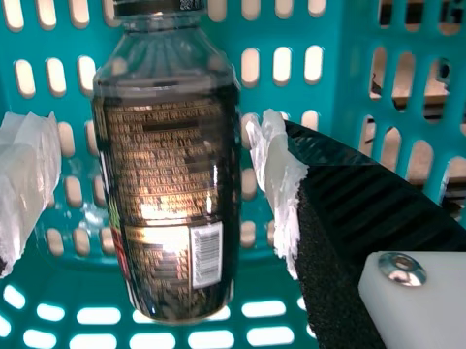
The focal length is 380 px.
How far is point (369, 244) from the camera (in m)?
0.076
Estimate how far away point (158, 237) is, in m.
0.164
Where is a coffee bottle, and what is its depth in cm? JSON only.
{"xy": [171, 151], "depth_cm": 15.1}
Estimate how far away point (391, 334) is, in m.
0.060
